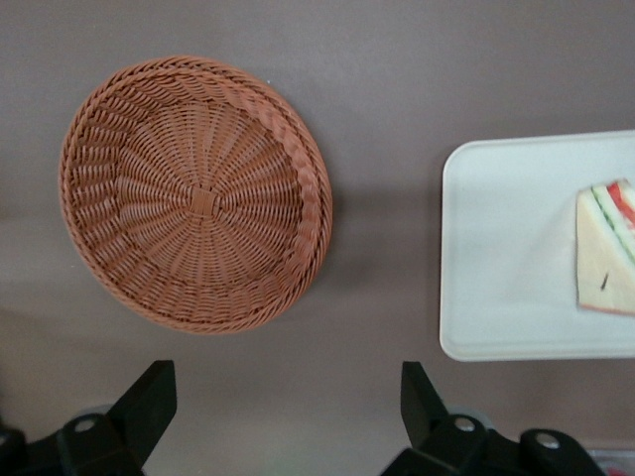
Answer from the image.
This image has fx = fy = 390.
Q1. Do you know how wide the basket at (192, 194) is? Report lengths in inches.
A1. I'd put it at 11.4 in.

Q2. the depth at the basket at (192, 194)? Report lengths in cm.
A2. It's about 44.2 cm away.

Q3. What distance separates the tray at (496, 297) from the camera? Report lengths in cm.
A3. 46.2 cm.

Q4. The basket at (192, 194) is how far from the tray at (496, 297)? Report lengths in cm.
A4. Roughly 37.9 cm in a straight line.

